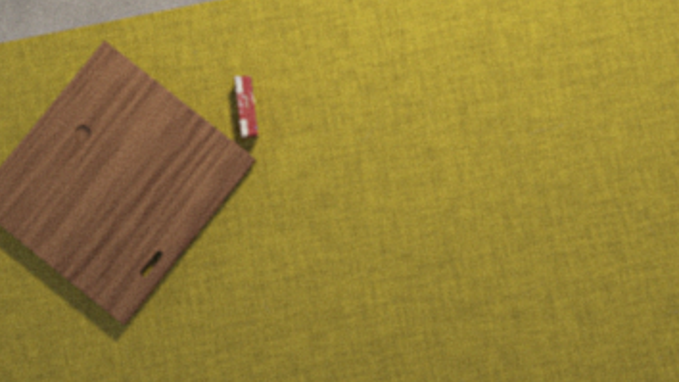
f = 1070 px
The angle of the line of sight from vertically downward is 4°.
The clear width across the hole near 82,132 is 16 millimeters.
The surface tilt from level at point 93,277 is 0°.
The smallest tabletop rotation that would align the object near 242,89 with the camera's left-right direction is 83°.
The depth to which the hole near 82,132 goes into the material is 5 millimeters.
